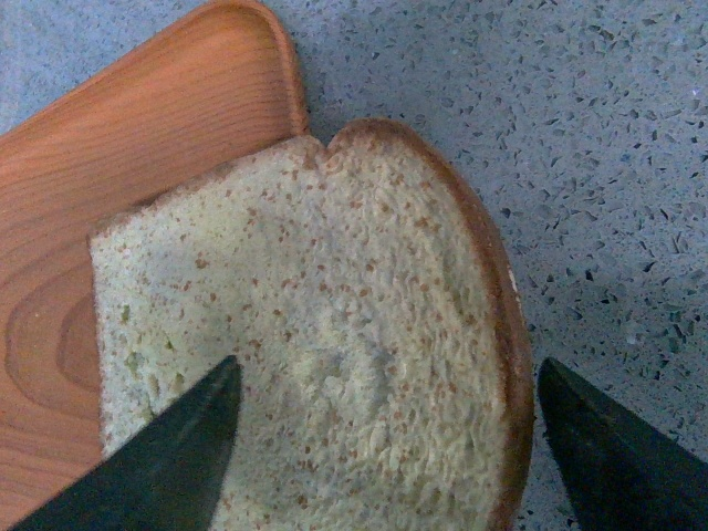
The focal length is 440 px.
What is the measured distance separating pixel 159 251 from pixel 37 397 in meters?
0.121

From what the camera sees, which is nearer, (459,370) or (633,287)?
(459,370)

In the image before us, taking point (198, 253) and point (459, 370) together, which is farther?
point (198, 253)

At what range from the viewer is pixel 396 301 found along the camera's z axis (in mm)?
90

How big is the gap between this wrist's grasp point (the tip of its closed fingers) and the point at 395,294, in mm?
20

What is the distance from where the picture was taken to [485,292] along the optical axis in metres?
0.081

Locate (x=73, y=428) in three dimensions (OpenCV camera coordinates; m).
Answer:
(-0.119, 0.067, 0.185)

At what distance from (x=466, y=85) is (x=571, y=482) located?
0.103 metres

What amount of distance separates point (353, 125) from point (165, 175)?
4.06 inches

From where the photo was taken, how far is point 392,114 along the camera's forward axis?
0.133 meters

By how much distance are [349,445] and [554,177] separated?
8.3 centimetres

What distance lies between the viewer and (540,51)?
0.383 feet

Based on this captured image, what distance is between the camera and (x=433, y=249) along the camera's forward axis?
86 mm

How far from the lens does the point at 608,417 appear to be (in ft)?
0.257

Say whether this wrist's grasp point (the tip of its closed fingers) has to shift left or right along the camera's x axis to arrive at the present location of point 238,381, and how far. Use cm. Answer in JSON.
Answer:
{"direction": "left", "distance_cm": 3.4}

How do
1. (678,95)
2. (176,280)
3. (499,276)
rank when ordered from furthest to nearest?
(176,280) → (678,95) → (499,276)

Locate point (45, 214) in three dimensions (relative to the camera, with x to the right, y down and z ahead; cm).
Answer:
(-14.3, -2.6, 20.3)

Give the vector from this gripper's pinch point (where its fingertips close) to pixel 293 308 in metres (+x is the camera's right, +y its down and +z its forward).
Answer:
(-0.022, -0.014, 0.004)

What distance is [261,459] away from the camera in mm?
107

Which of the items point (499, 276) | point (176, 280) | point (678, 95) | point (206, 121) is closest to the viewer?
point (499, 276)

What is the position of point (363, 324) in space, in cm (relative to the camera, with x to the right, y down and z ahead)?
(0.2, 1.1, 9.4)

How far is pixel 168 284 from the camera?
13.1 cm

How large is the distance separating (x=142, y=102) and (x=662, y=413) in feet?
0.674

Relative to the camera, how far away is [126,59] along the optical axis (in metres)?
0.177

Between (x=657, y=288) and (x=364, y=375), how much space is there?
2.81 inches

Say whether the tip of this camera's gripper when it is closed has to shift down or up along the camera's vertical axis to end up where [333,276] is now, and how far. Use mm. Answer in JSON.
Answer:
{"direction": "up", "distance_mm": 21}

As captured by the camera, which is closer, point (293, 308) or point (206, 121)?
point (293, 308)
